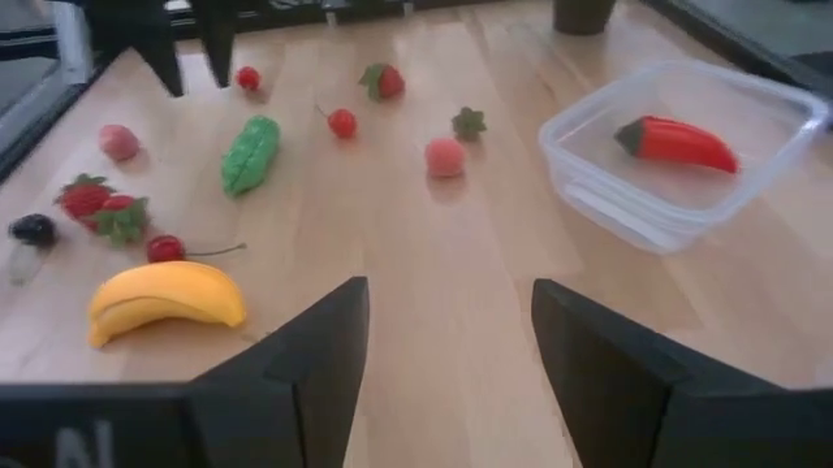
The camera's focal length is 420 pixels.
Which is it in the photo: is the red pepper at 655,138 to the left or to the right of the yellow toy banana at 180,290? Right.
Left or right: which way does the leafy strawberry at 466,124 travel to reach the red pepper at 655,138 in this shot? Right.
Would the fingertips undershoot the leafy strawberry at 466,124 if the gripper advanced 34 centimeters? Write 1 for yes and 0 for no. 0
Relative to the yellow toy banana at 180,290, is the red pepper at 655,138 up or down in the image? Up.
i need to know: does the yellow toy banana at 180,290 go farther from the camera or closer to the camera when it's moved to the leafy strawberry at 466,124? Farther.
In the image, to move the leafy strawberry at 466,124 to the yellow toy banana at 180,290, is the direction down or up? Down.
